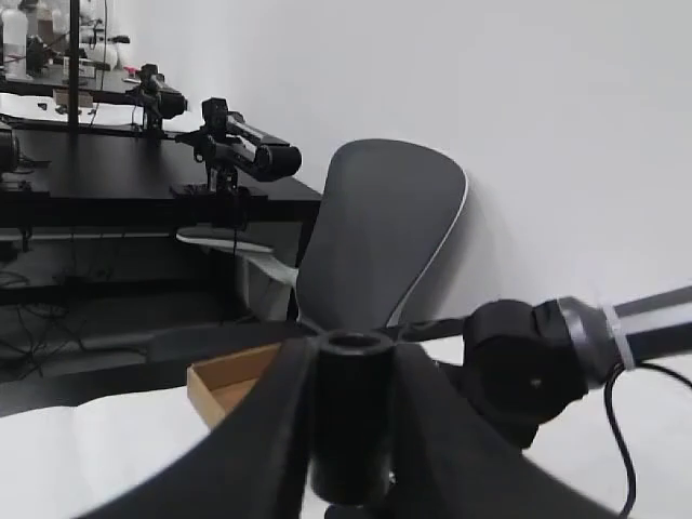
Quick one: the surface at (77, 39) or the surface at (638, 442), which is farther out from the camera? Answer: the surface at (77, 39)
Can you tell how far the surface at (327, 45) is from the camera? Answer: ~5.0 ft
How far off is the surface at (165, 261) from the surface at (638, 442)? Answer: ~7.7 ft
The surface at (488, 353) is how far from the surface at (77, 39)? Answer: ~6.9 ft
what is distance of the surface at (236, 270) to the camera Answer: ~7.6 ft
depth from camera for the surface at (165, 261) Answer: ~8.7 ft
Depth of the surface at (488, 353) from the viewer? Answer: ~1.3 ft
